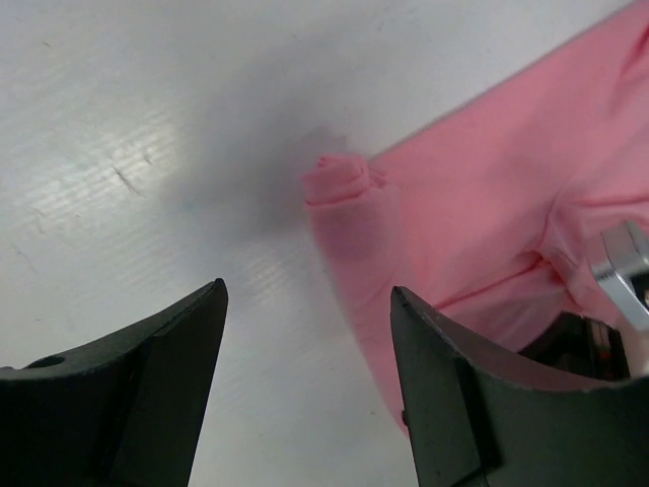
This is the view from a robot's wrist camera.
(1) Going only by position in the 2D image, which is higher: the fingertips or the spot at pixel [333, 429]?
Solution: The fingertips
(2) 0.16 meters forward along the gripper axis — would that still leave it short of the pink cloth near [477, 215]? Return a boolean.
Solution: False
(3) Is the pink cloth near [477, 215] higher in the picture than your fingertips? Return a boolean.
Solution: True
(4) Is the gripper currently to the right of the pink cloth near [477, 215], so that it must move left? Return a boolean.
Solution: False
